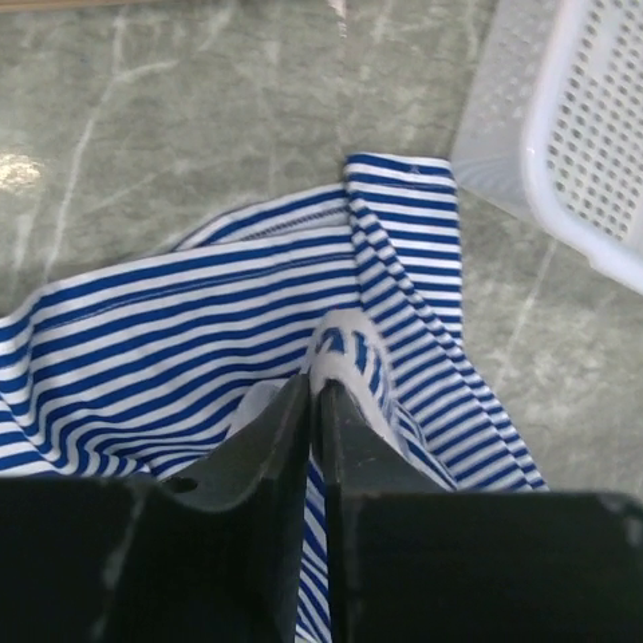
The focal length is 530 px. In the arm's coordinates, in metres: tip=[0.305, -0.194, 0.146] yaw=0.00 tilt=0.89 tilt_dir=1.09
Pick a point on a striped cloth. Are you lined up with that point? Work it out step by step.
Striped cloth: pixel (119, 371)
Spot straight below the gripper: (202, 333)
Gap right in the picture ~ -0.038 m
Gap up in the picture ~ -0.014 m
Picture right, in the arm's axes = (cos(yaw), sin(yaw)) = (cos(0.00), sin(0.00)) = (1.000, 0.000)
Picture up, in the arm's axes = (-sin(yaw), cos(yaw)) = (0.000, 1.000)
Move = gap right * picture right + gap up * picture up = -0.038 * (1.000, 0.000) + (-0.014) * (0.000, 1.000) = (-0.038, -0.014) m
Target = tip + move = (0.305, -0.194) + (-0.038, -0.014) = (0.267, -0.208) m
Length of the move = sqrt((-0.038)**2 + (-0.014)**2) = 0.040 m
Lined up (within 0.02 m)? 0.040 >= 0.02, so no
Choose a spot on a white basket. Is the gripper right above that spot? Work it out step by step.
White basket: pixel (614, 127)
Spot straight below the gripper: (202, 333)
Gap right in the picture ~ 0.297 m
Gap up in the picture ~ 0.134 m
Picture right, in the arm's axes = (cos(yaw), sin(yaw)) = (cos(0.00), sin(0.00)) = (1.000, 0.000)
Picture up, in the arm's axes = (-sin(yaw), cos(yaw)) = (0.000, 1.000)
Move = gap right * picture right + gap up * picture up = 0.297 * (1.000, 0.000) + 0.134 * (0.000, 1.000) = (0.297, 0.134) m
Target = tip + move = (0.305, -0.194) + (0.297, 0.134) = (0.602, -0.060) m
Length of the move = sqrt(0.297**2 + 0.134**2) = 0.326 m
Lined up (within 0.02 m)? 0.326 >= 0.02, so no
